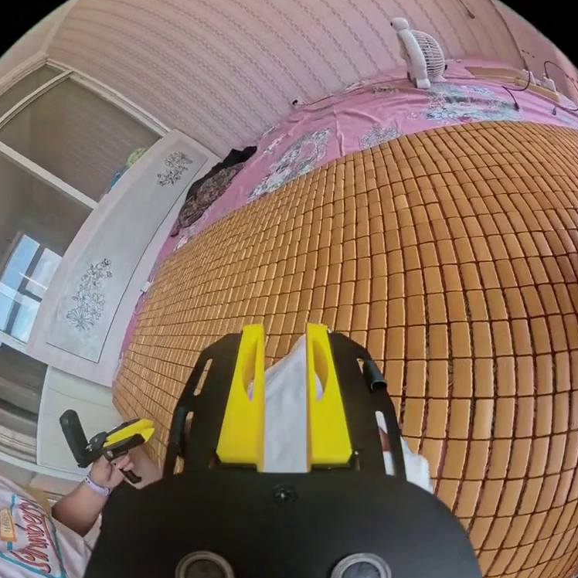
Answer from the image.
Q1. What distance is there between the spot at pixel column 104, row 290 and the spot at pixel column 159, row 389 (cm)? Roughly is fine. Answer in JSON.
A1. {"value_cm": 86}

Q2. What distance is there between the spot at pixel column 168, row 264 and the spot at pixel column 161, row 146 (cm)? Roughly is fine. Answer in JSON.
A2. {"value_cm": 112}

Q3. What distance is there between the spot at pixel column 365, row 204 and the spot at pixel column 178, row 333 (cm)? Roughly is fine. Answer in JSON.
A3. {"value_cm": 57}

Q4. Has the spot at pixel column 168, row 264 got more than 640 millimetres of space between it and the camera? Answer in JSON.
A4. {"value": true}

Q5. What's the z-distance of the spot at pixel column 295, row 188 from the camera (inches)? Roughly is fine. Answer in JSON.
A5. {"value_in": 23}

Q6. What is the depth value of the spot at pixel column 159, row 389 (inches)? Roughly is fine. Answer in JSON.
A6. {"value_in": 20}

